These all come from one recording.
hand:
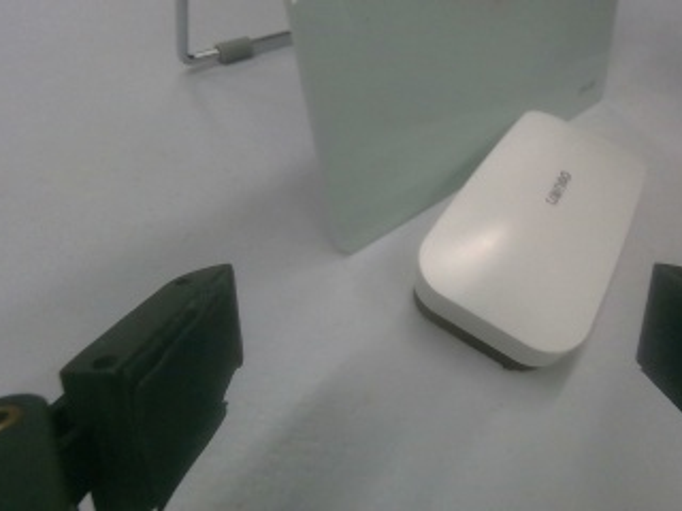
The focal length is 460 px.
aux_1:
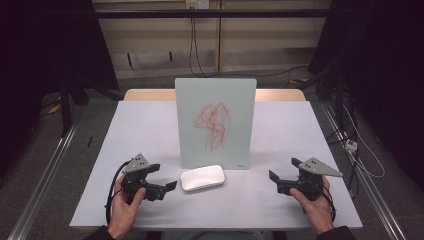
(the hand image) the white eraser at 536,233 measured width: 6.2 centimetres.
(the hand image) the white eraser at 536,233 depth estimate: 17.0 centimetres.
